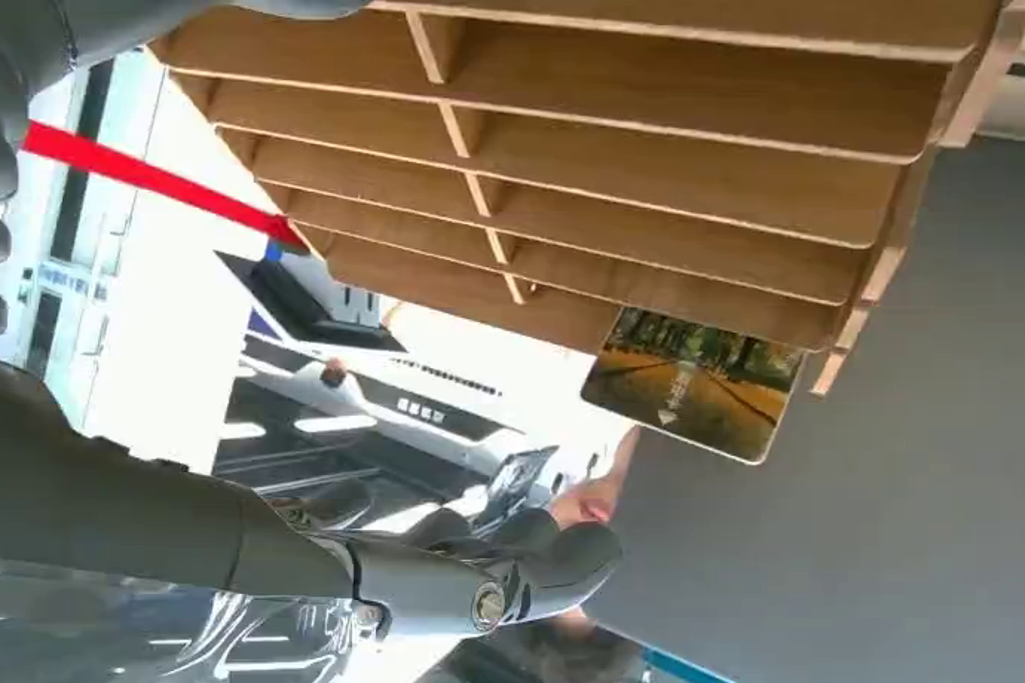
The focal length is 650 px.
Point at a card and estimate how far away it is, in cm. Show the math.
Position in the image: (697, 379)
Endpoints: (605, 344), (783, 409)
Apparent size = sqrt((783 - 605)^2 + (409 - 344)^2) = 189 px
Real size ≈ 5.4 cm
Depth = focal length * real size / apparent size = 650 * 5.4 / 189 = 18.6 cm
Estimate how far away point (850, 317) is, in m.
0.162
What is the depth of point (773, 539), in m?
0.246
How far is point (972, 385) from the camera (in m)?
0.248
